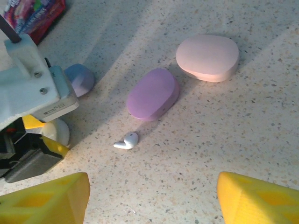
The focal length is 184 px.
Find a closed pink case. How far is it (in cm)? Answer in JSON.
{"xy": [208, 57], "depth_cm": 17.0}
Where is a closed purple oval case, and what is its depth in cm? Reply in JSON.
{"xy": [153, 92], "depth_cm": 18.6}
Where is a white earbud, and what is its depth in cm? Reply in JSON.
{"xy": [127, 140], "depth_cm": 20.4}
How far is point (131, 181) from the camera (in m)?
0.202
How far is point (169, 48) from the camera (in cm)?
21.9
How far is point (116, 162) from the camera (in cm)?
21.6
